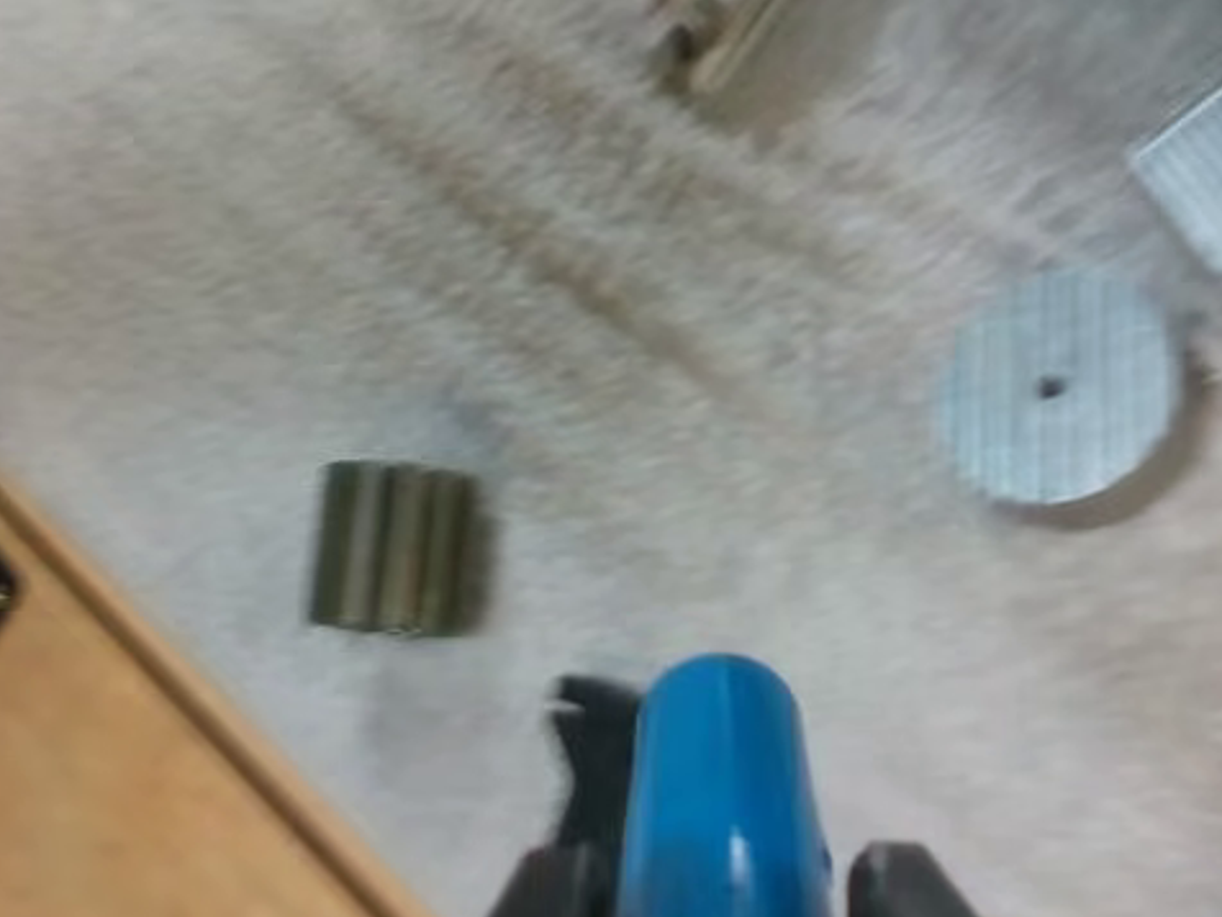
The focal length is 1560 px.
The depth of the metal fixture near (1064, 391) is 31.7 cm.
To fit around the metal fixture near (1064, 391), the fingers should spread 4.8 cm.
